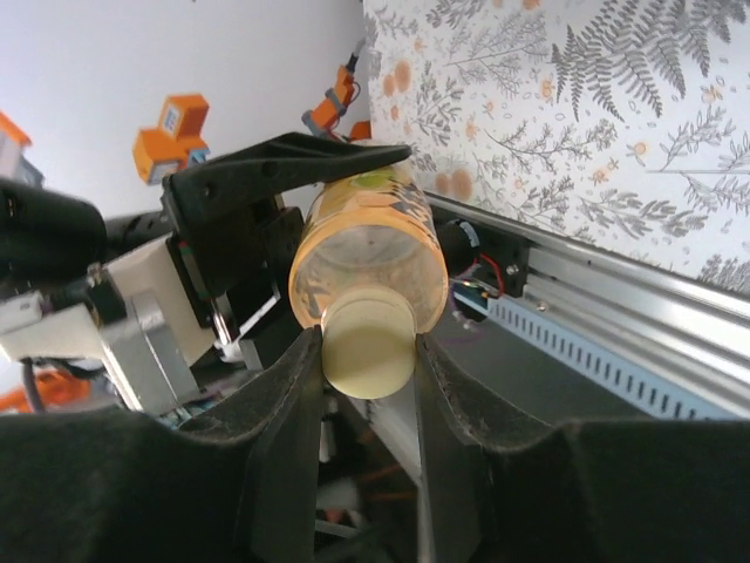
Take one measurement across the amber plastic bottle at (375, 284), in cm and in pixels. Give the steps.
Actual span ≈ 6.2 cm
Edge pixels: (293, 309), (446, 263)
Span in the image = √((446 - 293)² + (309 - 263)²) = 160 px
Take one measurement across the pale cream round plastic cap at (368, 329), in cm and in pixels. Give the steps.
Actual span ≈ 3.5 cm
Edge pixels: (368, 286), (368, 399)
Span in the image = 399 - 286 = 113 px
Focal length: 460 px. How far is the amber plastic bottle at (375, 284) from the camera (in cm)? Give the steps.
Depth = focal length · actual span / span in the image = 460 · 6.2 / 160 = 17.8 cm
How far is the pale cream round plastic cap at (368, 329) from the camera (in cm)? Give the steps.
Depth = focal length · actual span / span in the image = 460 · 3.5 / 113 = 14.2 cm
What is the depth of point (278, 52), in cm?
69.3
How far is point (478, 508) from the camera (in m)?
0.064
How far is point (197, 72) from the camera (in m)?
0.648
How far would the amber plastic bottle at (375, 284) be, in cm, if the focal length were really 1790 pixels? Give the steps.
Depth = focal length · actual span / span in the image = 1790 · 6.2 / 160 = 69.4 cm
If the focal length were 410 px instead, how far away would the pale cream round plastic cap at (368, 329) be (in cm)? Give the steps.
Depth = focal length · actual span / span in the image = 410 · 3.5 / 113 = 12.7 cm
